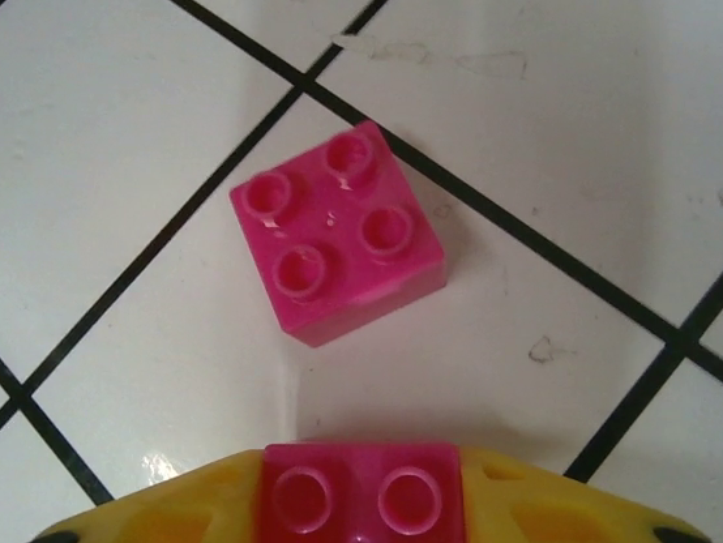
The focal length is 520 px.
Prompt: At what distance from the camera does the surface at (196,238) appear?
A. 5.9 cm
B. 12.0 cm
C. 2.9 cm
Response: B.

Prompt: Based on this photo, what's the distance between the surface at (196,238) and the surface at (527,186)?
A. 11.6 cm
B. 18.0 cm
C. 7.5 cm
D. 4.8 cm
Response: C.

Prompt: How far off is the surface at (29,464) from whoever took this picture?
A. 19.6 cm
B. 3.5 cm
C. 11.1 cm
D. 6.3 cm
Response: C.

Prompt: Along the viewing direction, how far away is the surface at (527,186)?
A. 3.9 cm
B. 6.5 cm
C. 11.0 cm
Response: C.

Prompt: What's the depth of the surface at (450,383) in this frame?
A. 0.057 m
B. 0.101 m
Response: B.

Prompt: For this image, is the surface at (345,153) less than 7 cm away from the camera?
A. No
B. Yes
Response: A.

